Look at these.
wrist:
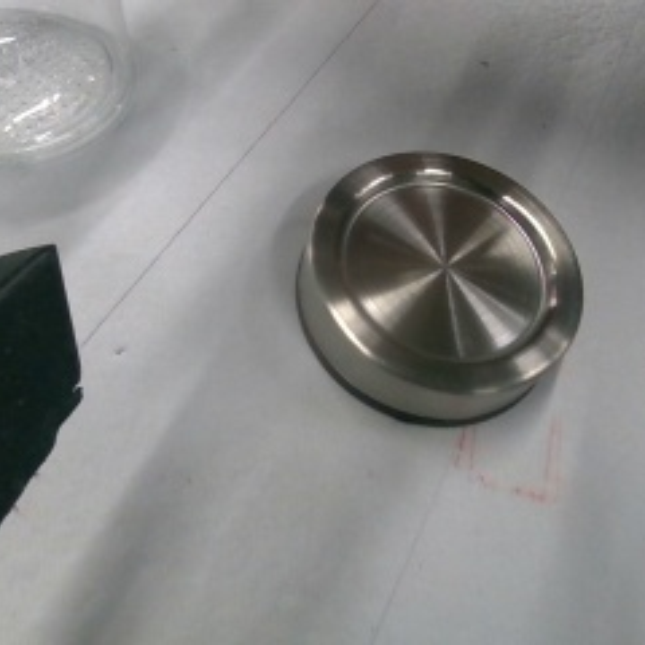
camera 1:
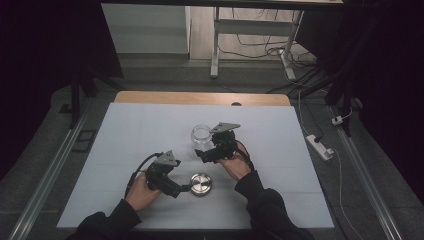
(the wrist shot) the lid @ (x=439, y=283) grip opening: 7.0 centimeters
